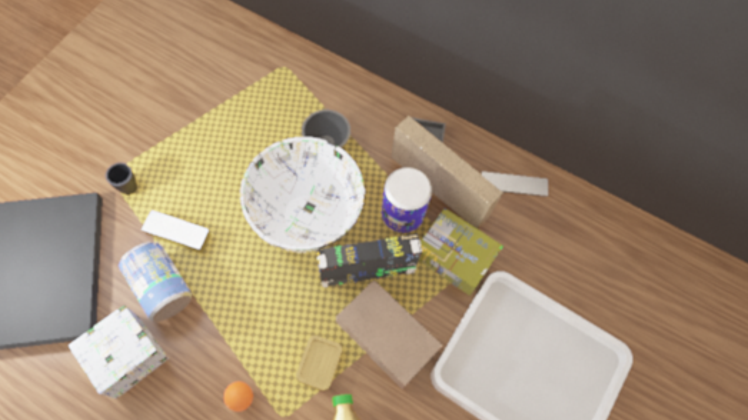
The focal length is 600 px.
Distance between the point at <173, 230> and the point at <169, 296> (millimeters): 135 millimeters
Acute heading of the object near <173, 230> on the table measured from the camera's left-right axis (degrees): 18°
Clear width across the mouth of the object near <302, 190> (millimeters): 191 millimeters
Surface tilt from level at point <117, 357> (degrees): 0°
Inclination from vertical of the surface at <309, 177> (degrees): 43°
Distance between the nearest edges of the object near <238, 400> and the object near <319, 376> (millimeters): 70 millimeters
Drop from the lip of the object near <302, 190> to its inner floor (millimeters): 97 millimeters
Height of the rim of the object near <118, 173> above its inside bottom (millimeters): 54 millimeters
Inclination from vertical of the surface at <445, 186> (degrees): 0°
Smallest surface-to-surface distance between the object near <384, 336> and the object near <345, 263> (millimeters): 14 millimeters
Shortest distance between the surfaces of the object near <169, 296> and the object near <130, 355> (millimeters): 14 millimeters
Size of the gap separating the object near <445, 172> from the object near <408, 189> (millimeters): 32 millimeters
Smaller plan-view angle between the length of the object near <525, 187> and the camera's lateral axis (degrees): 6°
